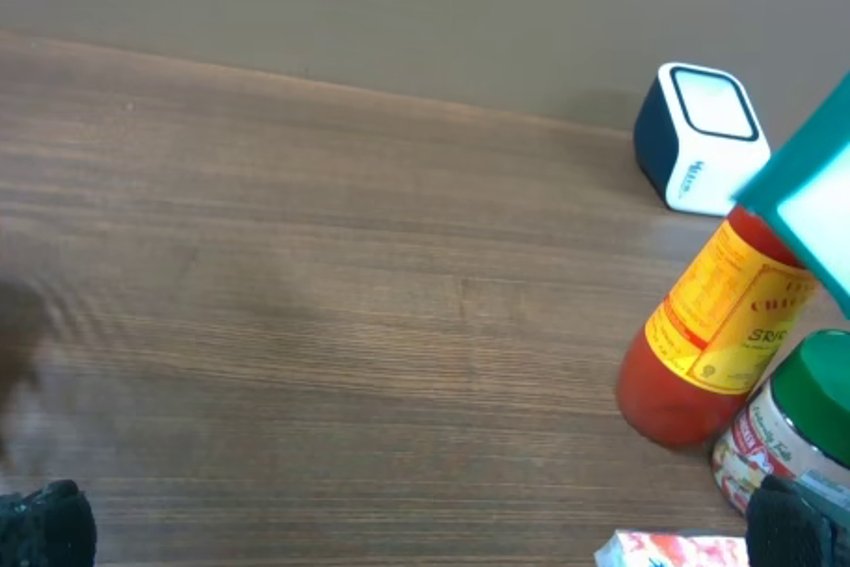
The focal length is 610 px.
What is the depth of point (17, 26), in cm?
53.4
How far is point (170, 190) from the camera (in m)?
0.405
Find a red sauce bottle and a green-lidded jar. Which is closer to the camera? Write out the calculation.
Red sauce bottle: pixel (707, 341), depth: about 27.4 cm
Green-lidded jar: pixel (849, 421), depth: about 24.0 cm
Depths: 24.0 < 27.4
Closer to the camera: green-lidded jar
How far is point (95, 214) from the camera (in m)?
0.372
